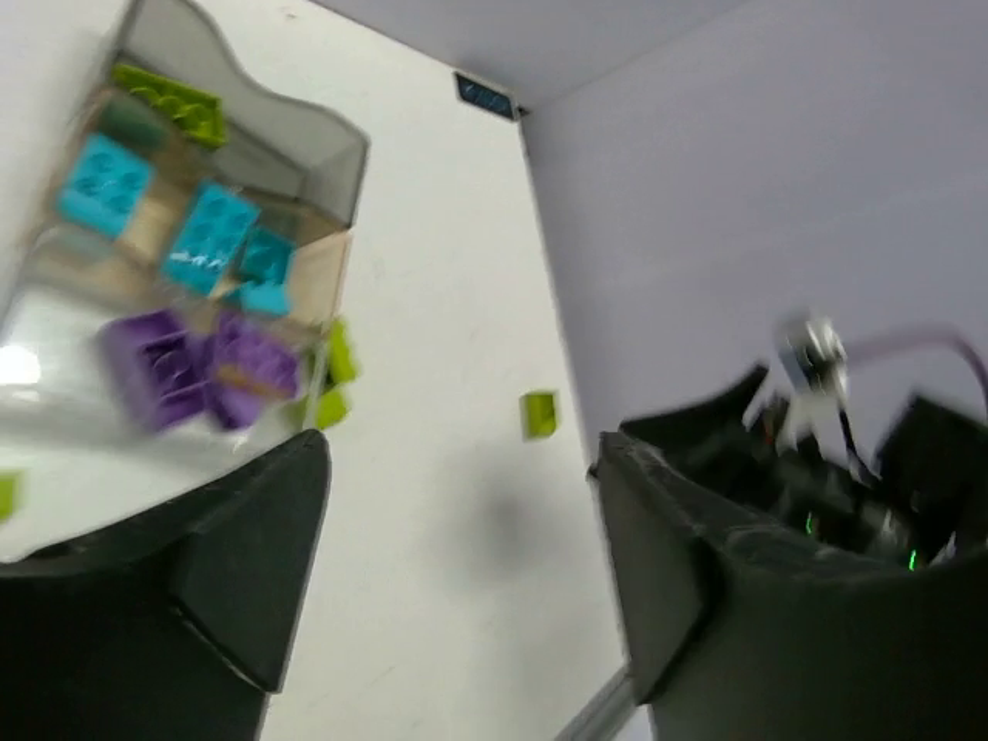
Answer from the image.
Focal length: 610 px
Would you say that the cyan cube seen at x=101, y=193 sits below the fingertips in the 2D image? no
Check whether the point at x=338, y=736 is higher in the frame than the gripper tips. no
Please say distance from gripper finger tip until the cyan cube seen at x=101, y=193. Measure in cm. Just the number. 27.7
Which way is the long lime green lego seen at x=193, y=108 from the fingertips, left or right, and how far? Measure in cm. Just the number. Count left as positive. 17.8
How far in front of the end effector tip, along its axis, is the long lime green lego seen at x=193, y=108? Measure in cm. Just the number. 28.6
